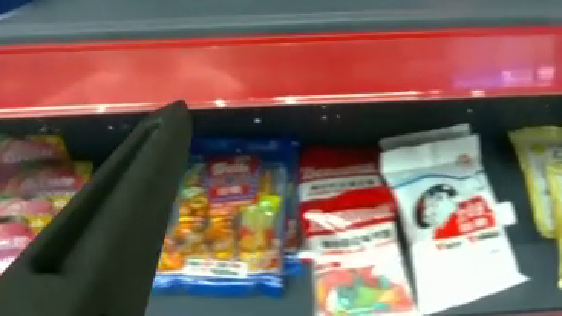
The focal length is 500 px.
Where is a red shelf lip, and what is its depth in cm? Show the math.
Pixel: (356, 66)
Edge pixels: (350, 33), (353, 102)
Size in pixels = √((353 - 350)² + (102 - 33)²) = 69 px
Actual size ≈ 3.9 cm
Depth = focal length × actual size / size in pixels = 500 × 3.9 / 69 = 28.3 cm
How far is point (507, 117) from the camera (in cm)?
77.5
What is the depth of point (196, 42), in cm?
28.3
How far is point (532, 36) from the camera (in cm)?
28.8
